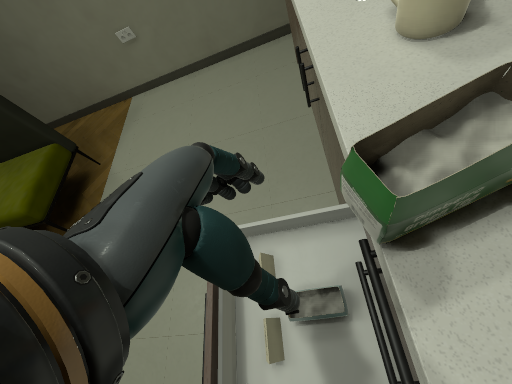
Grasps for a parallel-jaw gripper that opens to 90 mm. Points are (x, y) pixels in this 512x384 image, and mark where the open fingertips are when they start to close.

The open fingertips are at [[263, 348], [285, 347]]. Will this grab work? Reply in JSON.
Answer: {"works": true}

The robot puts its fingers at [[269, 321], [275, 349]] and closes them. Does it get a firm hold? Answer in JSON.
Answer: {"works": false, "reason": "too_narrow"}

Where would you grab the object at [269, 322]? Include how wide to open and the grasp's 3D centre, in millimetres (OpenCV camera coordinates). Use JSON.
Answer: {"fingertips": [[260, 338], [285, 332]], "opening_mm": 65, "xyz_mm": [41, 350, 560]}

